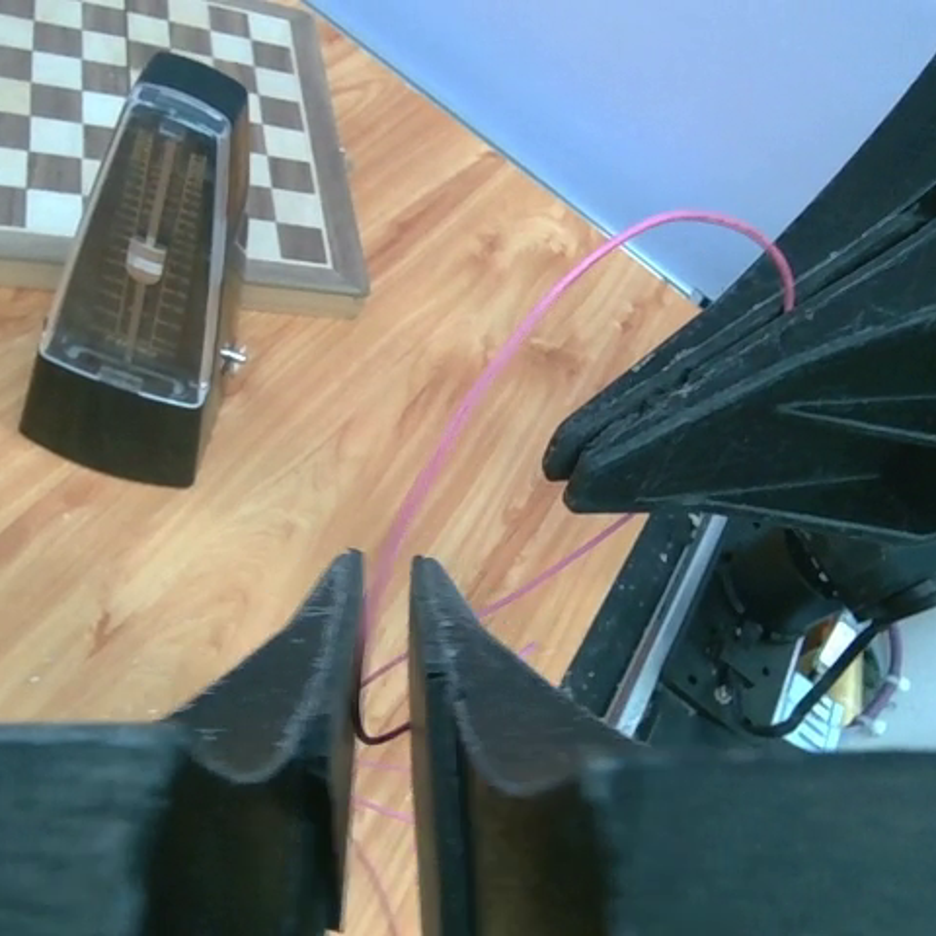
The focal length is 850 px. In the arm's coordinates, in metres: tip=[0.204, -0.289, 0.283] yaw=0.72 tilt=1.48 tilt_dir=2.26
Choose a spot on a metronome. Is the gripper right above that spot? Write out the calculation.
Metronome: pixel (139, 273)
Where the gripper would land: (188, 844)
Gap right in the picture ~ -0.064 m
Gap up in the picture ~ 0.193 m
Picture right, in the arm's axes = (cos(yaw), sin(yaw)) = (cos(0.72), sin(0.72)) = (0.752, 0.659)
Picture up, in the arm's axes = (-sin(yaw), cos(yaw)) = (-0.659, 0.752)
Move = gap right * picture right + gap up * picture up = -0.064 * (0.752, 0.659) + 0.193 * (-0.659, 0.752) = (-0.175, 0.103) m
Target = tip + move = (0.204, -0.289) + (-0.175, 0.103) = (0.029, -0.186) m
Length of the move = sqrt((-0.175)**2 + 0.103**2) = 0.203 m
Lined up (within 0.02 m)? 0.203 >= 0.02, so no
